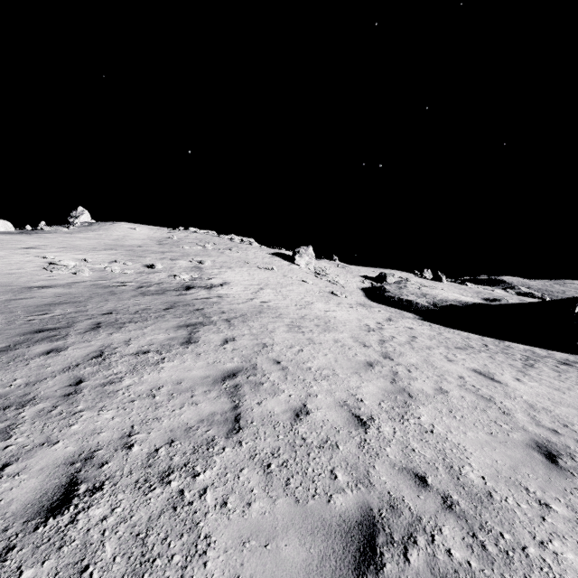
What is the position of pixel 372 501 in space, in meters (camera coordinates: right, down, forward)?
(0.96, 2.45, 3.33)

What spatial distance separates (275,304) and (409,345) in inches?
300

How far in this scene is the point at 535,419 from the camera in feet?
20.5

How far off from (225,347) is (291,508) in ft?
17.3

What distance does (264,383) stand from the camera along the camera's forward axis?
20.0ft

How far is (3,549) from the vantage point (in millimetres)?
2490

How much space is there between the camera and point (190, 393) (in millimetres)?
5379

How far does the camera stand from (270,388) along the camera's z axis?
5883 mm

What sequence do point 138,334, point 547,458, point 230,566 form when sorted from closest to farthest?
1. point 230,566
2. point 547,458
3. point 138,334

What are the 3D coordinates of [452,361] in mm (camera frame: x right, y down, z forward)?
(5896, 2630, 10453)

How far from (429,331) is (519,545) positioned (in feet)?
57.8

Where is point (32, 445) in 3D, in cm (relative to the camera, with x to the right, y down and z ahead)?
(-328, 201, 371)

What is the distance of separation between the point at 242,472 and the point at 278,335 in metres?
6.47

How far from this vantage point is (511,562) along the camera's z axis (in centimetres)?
274

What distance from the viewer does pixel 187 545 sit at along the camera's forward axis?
2652mm

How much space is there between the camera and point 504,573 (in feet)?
8.64

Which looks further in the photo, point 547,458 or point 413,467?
point 547,458

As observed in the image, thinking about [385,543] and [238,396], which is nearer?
[385,543]

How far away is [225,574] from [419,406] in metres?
4.84

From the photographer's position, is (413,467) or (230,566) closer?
(230,566)

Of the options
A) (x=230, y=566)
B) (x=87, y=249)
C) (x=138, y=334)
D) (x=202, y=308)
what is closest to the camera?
(x=230, y=566)

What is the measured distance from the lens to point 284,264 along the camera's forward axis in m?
38.3

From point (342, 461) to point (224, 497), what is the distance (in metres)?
1.65
